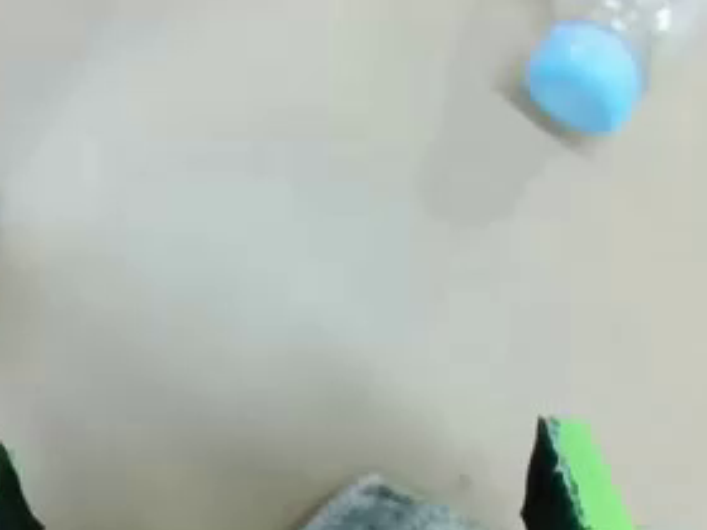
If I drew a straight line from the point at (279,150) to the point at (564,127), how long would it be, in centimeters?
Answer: ~8.9 centimeters
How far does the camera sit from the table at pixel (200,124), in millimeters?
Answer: ~251 millimeters
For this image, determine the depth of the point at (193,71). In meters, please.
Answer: ~0.252 meters
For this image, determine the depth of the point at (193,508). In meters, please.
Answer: ~0.244 meters
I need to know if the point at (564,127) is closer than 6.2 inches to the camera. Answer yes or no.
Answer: no
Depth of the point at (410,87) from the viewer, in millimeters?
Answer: ~266 millimeters
